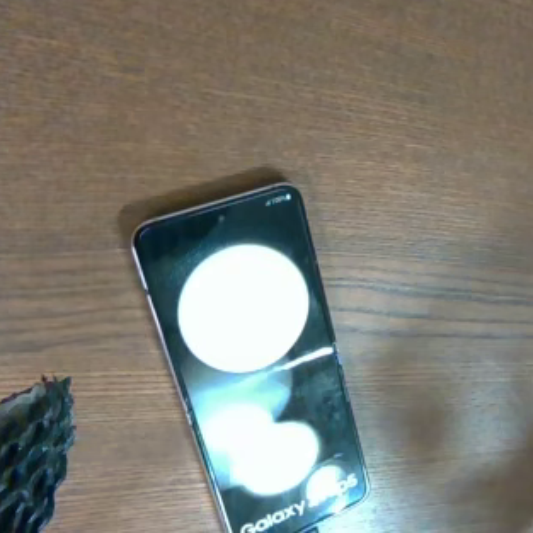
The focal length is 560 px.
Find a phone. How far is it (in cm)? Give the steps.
Location: (223, 252)
Opposite edges: (177, 389), (334, 344)
Size in the image = sqrt((334 - 177)^2 + (389 - 344)^2) = 163 px
Real size ≈ 7.1 cm
Distance = focal length * real size / size in the image = 560 * 7.1 / 163 = 24.4 cm
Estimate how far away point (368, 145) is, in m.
0.255
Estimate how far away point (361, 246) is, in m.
0.260
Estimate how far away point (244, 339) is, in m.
0.238
